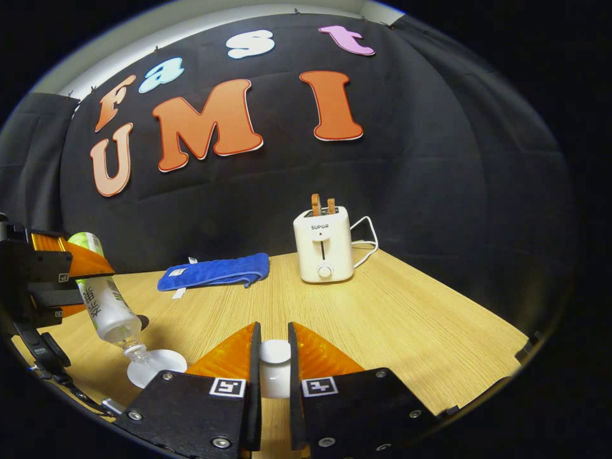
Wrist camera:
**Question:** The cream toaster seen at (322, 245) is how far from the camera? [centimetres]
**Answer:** Close to 41.9 cm.

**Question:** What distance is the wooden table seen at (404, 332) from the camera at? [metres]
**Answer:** Around 0.233 m.

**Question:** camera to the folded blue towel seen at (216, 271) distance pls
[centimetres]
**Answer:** Approximately 53.2 cm.

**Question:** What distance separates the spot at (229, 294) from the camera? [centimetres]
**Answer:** That's 43.8 cm.

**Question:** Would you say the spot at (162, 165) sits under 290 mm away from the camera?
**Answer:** No.

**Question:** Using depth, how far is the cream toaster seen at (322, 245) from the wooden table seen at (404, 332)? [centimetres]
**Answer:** About 25.0 cm, straight-line.

